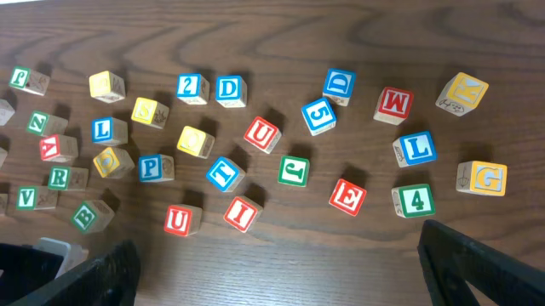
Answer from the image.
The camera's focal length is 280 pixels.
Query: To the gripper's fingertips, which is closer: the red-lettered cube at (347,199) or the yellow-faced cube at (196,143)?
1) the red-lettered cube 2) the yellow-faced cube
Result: 1)
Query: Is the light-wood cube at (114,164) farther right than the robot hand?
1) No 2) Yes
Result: 1)
